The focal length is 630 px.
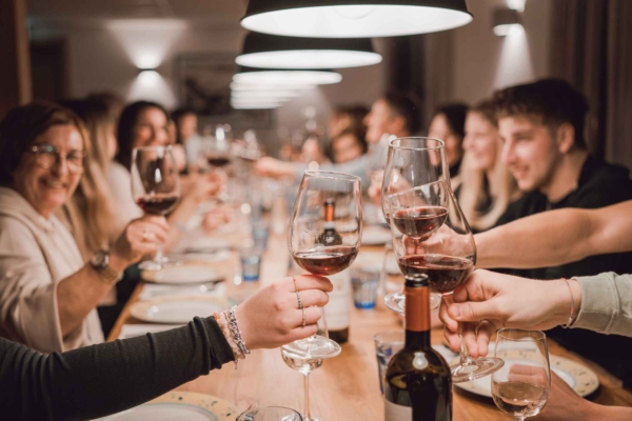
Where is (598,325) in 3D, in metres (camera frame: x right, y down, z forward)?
(0.53, 0.22, 1.17)

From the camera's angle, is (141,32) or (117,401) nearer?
(117,401)

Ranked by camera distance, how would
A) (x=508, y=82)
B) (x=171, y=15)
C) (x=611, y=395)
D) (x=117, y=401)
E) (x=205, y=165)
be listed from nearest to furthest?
(x=117, y=401), (x=611, y=395), (x=205, y=165), (x=508, y=82), (x=171, y=15)

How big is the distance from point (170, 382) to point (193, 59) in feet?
31.8

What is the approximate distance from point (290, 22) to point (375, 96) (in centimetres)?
904

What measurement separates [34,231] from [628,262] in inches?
72.2

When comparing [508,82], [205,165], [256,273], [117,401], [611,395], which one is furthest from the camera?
[508,82]

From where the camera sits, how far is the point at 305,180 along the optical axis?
1.01 metres

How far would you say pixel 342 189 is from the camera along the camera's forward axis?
1.03m

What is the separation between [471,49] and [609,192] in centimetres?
467

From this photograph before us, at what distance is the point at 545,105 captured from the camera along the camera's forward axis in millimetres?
2303

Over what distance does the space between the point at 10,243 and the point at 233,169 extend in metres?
2.17

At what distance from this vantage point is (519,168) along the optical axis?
236cm

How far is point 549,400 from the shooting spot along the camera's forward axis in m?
1.11

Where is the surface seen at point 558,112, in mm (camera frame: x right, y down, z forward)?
(890, -361, 2305)

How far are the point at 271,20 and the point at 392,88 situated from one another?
8.37 metres

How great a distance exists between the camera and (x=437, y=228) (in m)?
1.10

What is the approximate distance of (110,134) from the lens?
3121 millimetres

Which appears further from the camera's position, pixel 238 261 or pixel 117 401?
pixel 238 261

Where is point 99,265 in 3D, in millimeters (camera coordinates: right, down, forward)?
(-558, 142, 1619)

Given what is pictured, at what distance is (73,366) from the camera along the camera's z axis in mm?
1041

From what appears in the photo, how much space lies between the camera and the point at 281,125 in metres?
10.5

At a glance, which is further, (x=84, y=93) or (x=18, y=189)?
(x=84, y=93)
